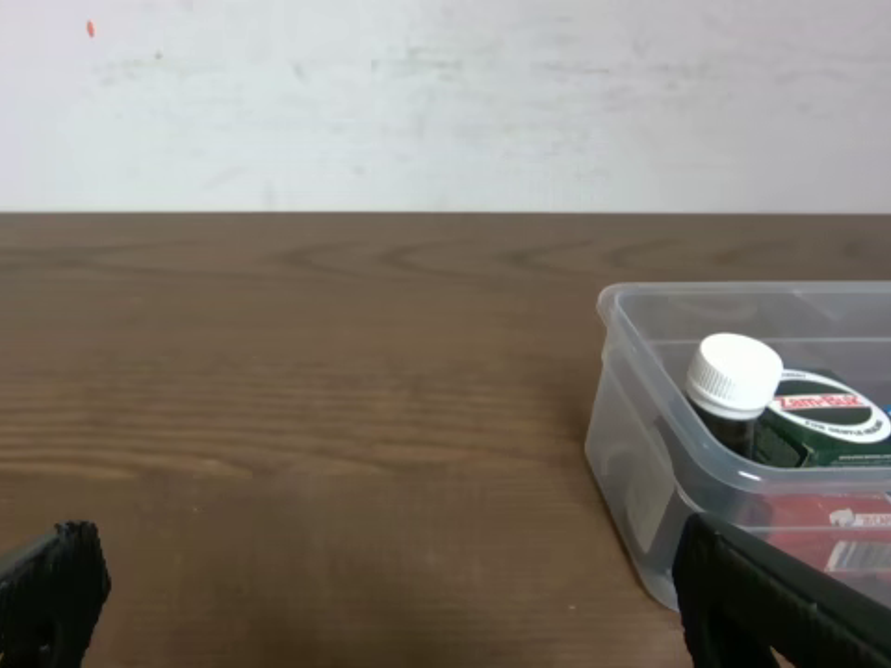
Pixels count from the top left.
Prompt: How far does the dark green Zam-Buk ointment box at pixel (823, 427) sit from the gripper fingertips?
(A) 25.9 centimetres (B) 15.8 centimetres
Response: A

Prompt: How far must the jaws travel forward to reach the level of the container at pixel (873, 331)?
(A) 11.3 centimetres (B) 22.3 centimetres
Response: B

Prompt: Looking at this photo, what's the depth of the white cap?
(A) 22.4 centimetres (B) 45.5 centimetres
Response: A

Prompt: How far must the arm move sideways so the gripper is aligned with the container?
(A) 27.1 centimetres to the right (B) 27.1 centimetres to the left
Response: A

